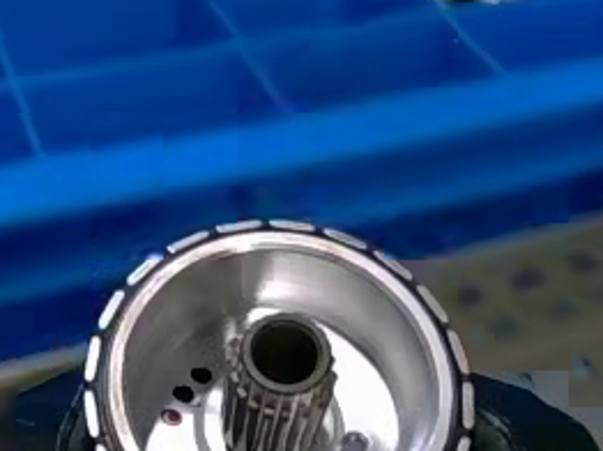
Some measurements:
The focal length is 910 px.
Estimate depth: point [440, 12].
A: 450 millimetres
B: 1473 millimetres
C: 249 millimetres
D: 814 millimetres
Answer:
C
Point [10, 113] and point [77, 277]: which of them is farther from the lens?
A: point [10, 113]
B: point [77, 277]
Answer:
A
What distance is there between point [113, 376] and point [77, 277]?
A: 47 millimetres
B: 162 millimetres
C: 303 millimetres
D: 87 millimetres
Answer:
D
I'd like the distance from the camera to point [194, 320].
A: 19 millimetres
B: 87 millimetres
C: 9 millimetres
D: 41 millimetres
Answer:
B
Tell me the distance from the camera to point [210, 436].
A: 483 millimetres
B: 148 millimetres
C: 267 millimetres
D: 82 millimetres
Answer:
D
What is the depth value of point [113, 376]?
A: 78 millimetres
B: 54 millimetres
Answer:
A
